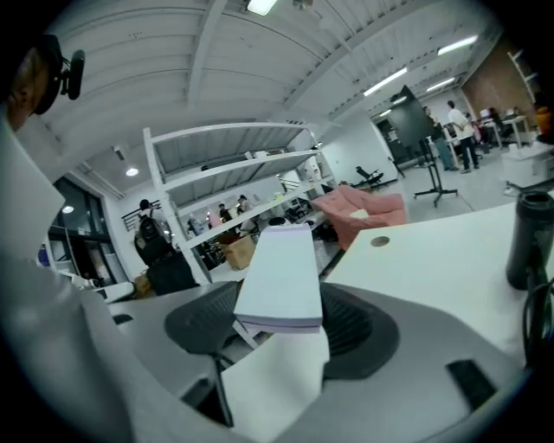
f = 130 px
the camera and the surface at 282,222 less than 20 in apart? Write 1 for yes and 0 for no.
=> 0
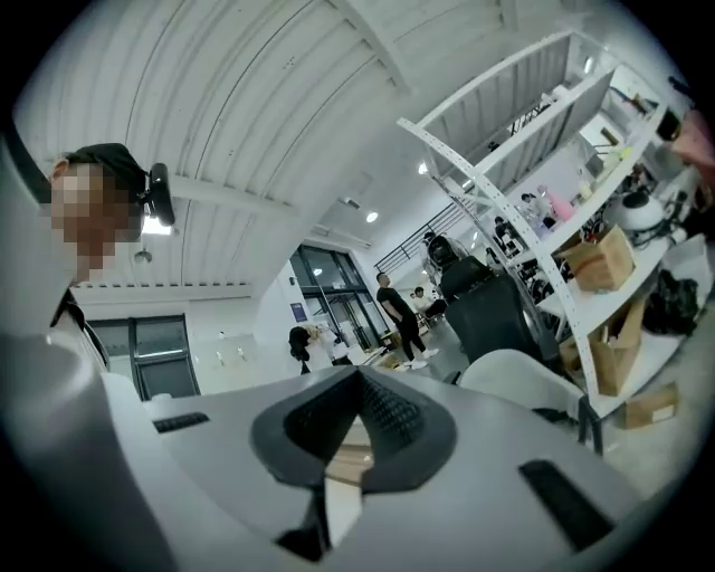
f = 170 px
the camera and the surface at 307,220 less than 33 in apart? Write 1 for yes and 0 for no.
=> 0
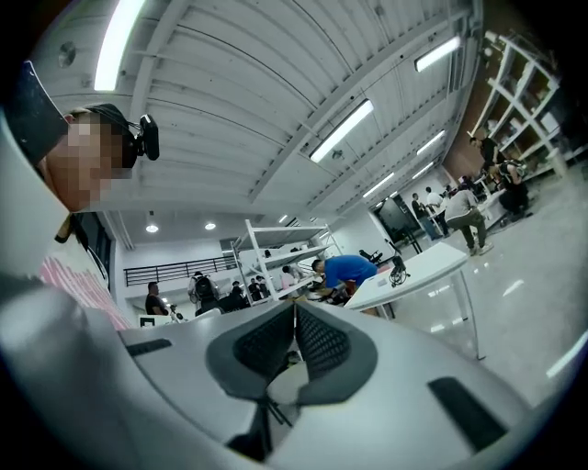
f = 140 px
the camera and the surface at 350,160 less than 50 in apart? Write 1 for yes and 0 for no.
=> 0
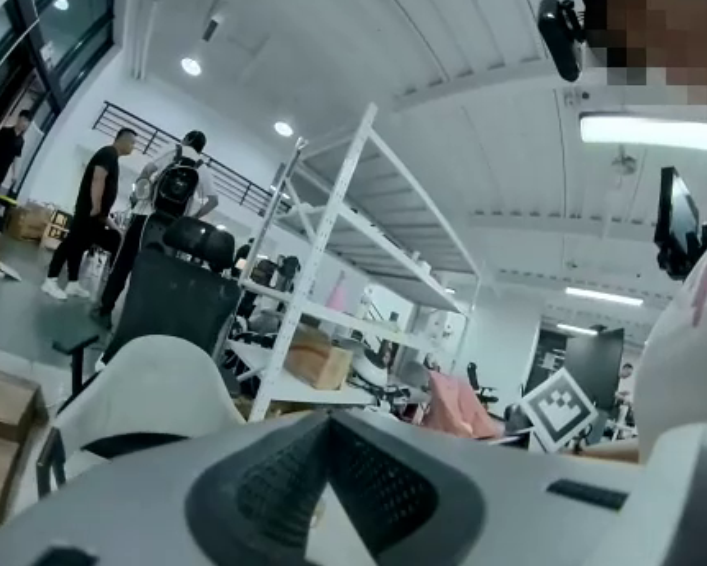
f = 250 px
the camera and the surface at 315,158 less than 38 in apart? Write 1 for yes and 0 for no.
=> 0
